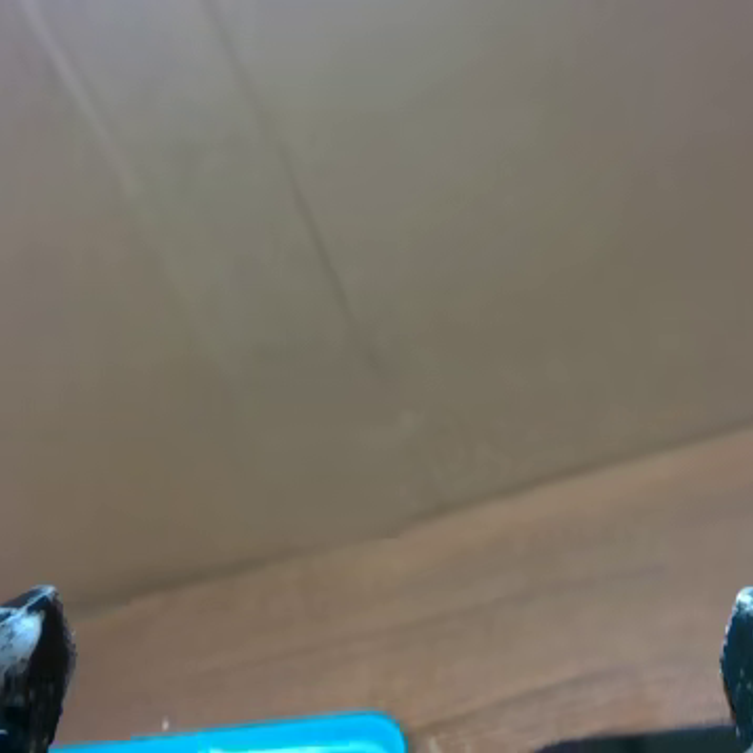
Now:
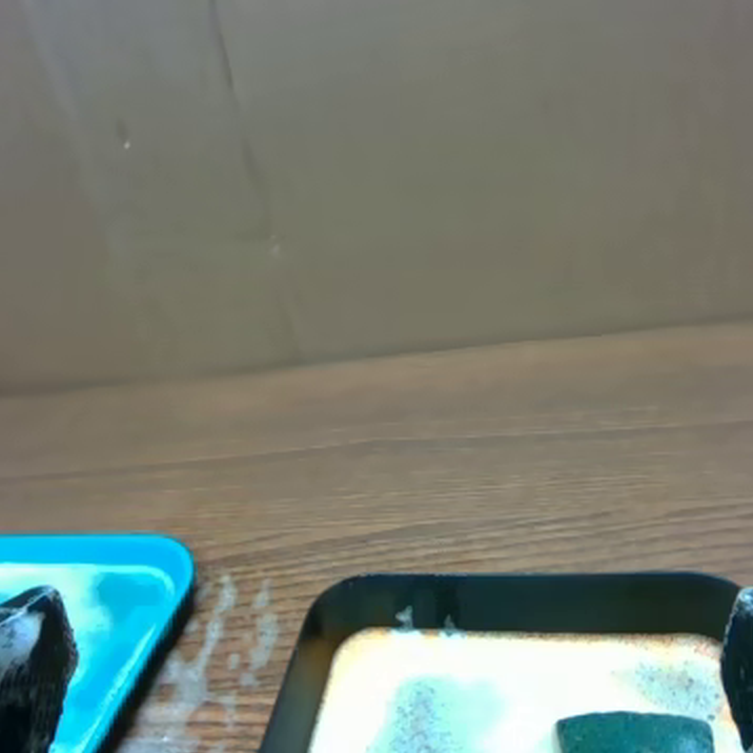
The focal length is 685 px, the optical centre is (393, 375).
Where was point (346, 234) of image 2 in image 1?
[465, 396]
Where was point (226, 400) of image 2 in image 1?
[389, 562]
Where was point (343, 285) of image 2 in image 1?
[472, 438]
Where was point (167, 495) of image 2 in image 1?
[362, 668]
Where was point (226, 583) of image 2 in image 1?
[433, 751]
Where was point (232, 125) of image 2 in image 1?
[352, 329]
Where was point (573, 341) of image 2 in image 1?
[697, 449]
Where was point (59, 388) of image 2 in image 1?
[243, 569]
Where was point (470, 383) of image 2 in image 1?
[608, 512]
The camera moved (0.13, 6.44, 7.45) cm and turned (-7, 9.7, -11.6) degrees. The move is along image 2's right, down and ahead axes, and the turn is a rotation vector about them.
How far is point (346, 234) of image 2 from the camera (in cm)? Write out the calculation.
In image 1: (465, 396)
Lens distortion: small
With the camera's turn undone = (465, 396) rotated by (7, -9.7, 11.6) degrees = (352, 315)
Parallax in y = 315 − 234 = 81 px
Pixels from centre = 315 − 375 = -60 px
Depth = (focal length × move down − pixels from centre × move ahead) / parallax = (685 × 6.44 − (-60) × 7.45) / 81 = (4411.4 − (-447)) / 81 = 4858.4 / 81 = 60.0 cm
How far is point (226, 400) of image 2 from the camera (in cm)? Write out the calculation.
In image 1: (389, 562)
Lens distortion: small
With the camera's turn undone = (389, 562) rotated by (7, -9.7, 11.6) degrees = (245, 461)
Parallax in y = 461 − 400 = 61 px
Pixels from centre = 461 − 375 = 86 px
Depth = (focal length × move down − pixels from centre × move ahead) / parallax = (685 × 6.44 − 86 × 7.45) / 61 = (4411.4 − 640.7) / 61 = 3770.7 / 61 = 61.8 cm
